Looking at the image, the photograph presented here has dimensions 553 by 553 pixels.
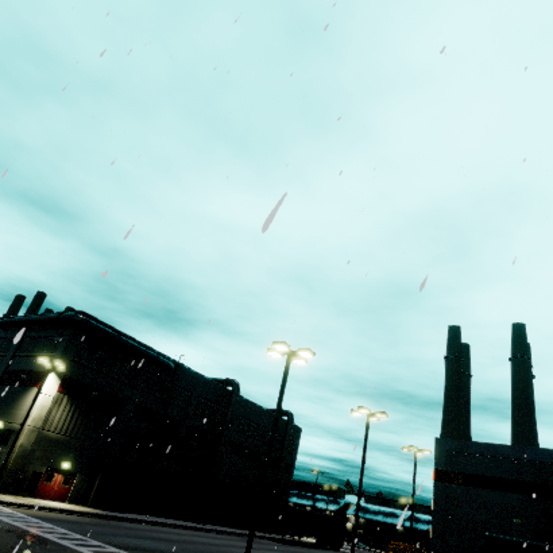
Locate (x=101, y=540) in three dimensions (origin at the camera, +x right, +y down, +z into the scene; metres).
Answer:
(-9.21, 14.17, 22.79)

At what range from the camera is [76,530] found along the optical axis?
24.2 metres

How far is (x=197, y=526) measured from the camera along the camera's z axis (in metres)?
42.0

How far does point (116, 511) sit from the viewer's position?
38.6m

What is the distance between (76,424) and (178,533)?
12.6 m

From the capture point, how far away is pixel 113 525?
3057 centimetres

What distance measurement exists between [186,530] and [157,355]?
53.5ft

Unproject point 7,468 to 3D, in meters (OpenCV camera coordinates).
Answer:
(-19.95, 14.58, 32.51)

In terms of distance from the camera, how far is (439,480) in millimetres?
33644

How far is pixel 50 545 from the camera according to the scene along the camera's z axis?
18.4 m

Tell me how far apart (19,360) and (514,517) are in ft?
142

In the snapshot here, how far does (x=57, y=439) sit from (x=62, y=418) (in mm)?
1609

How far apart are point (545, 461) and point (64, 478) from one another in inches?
1498

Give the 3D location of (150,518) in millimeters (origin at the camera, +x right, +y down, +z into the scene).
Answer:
(-11469, 22530, 39312)

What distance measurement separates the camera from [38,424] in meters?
34.6

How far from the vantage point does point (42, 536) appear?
20.2m

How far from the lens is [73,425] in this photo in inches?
1463

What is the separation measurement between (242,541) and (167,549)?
18244mm
